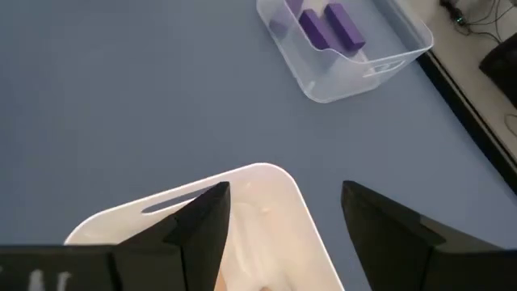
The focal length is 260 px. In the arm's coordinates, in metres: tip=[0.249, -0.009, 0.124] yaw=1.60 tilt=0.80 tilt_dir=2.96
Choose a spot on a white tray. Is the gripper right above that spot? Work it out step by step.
White tray: at (266, 182)
Spot straight below the gripper: (240, 229)
Gap right in the picture ≈ 0.011 m
Gap up in the picture ≈ 0.026 m
Picture right, in the arm's axes = (cos(yaw), sin(yaw)) = (cos(1.60), sin(1.60)) = (-0.029, 1.000)
Picture up, in the arm's axes = (-sin(yaw), cos(yaw)) = (-1.000, -0.029)
Move = gap right × picture right + gap up × picture up = 0.011 × (-0.029, 1.000) + 0.026 × (-1.000, -0.029) = (-0.026, 0.010) m
Target = tip + move = (0.249, -0.009) + (-0.026, 0.010) = (0.223, 0.001) m
Length of the move = √((-0.026)² + 0.010²) = 0.028 m
Lined up (within 0.02 m)? 0.028 ≥ 0.02, so no
